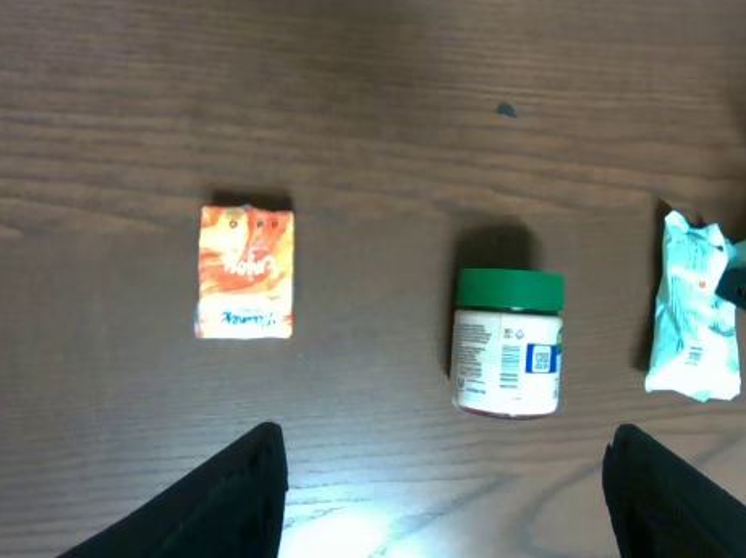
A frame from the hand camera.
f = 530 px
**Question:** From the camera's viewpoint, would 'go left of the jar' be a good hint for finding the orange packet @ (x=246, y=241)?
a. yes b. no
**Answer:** a

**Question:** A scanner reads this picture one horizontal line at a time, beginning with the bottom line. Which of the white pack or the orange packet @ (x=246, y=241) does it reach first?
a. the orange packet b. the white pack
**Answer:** b

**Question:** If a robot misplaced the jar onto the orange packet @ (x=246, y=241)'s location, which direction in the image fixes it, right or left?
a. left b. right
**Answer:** b

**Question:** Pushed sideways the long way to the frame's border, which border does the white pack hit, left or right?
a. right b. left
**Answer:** b

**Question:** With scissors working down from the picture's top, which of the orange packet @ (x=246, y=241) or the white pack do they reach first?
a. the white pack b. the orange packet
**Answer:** b

